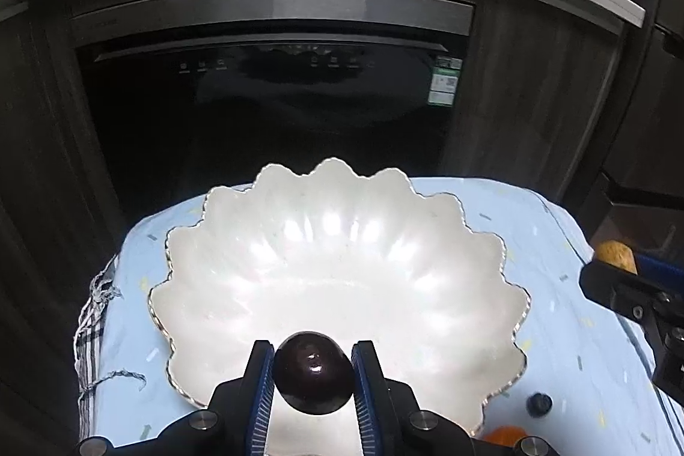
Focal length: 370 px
> Would the dark plum at pixel (313, 380) need a longer hook than the blueberry at pixel (538, 404) to pull it in to the camera?
[A] no
[B] yes
A
> Suppose one were moved onto the camera's line of sight to the other, both keeping their distances. Which of the dark plum at pixel (313, 380) or the blueberry at pixel (538, 404) would do the blocking?
[A] the dark plum
[B] the blueberry
A
> If I tell someone standing where the camera is to look right of the dark plum at pixel (313, 380) to find the blueberry at pixel (538, 404), is that correct advice?
[A] no
[B] yes
B
> If the gripper drifted off the dark plum at pixel (313, 380) and ended up over the blueberry at pixel (538, 404), which way did it drift, left or right?
[A] right
[B] left
A
